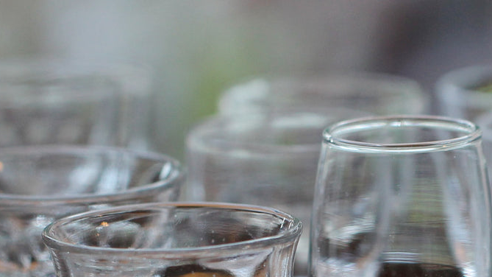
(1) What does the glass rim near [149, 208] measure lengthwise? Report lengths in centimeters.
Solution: 7 cm.
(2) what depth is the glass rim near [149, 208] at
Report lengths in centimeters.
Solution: 60 cm.
